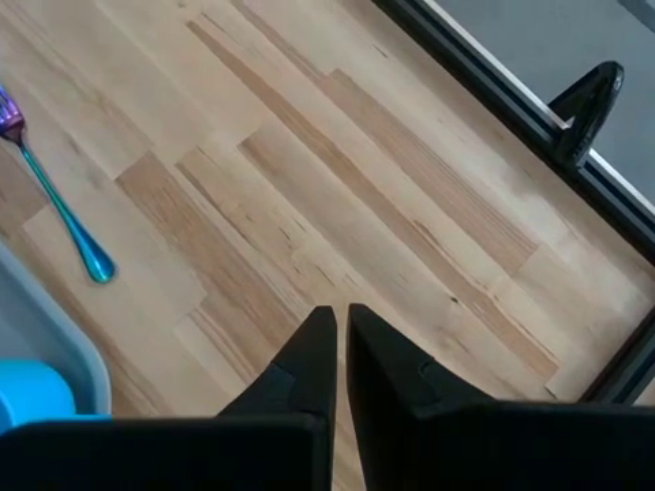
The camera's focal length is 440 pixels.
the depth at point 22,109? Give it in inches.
13.3 inches from the camera.
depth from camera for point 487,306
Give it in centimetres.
I'd estimate 35.9 centimetres.
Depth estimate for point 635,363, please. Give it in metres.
Its depth is about 0.344 metres.
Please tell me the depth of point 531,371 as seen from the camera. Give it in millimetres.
Depth: 354 millimetres.
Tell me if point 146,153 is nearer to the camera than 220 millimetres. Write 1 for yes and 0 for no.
0
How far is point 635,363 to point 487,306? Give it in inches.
Straight line: 4.4 inches.
